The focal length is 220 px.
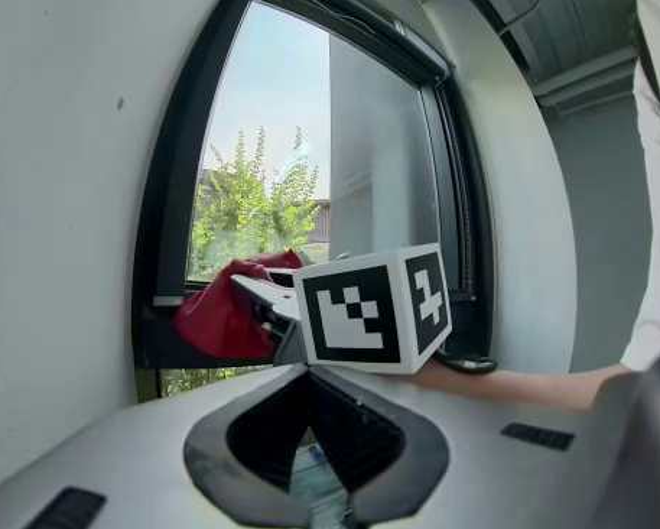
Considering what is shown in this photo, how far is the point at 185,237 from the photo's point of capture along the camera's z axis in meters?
0.199

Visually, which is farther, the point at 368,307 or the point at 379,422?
the point at 368,307

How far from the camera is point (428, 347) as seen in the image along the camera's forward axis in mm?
113

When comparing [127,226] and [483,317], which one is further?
[483,317]

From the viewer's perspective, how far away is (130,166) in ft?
0.377

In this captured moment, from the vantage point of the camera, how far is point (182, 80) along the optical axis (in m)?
0.173

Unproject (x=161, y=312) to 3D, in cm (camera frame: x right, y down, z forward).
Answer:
(-17.8, 5.4, 19.0)

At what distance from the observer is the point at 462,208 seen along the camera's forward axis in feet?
1.909

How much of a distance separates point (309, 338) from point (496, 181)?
0.723 m

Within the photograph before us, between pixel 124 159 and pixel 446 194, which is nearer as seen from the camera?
pixel 124 159

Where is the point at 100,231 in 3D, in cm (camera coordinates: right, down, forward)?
(-13.7, -1.9, 8.9)

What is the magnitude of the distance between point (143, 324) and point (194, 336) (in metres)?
0.063

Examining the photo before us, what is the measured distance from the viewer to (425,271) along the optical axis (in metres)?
0.118

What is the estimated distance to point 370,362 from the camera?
0.368 feet

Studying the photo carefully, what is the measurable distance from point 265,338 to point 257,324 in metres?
0.054

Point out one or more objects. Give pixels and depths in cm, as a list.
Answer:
- marker cube [374, 307]: 10.8 cm
- cloth [220, 312]: 20.0 cm

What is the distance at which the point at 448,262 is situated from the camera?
60.5 centimetres

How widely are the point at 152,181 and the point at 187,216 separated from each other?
5.2 centimetres
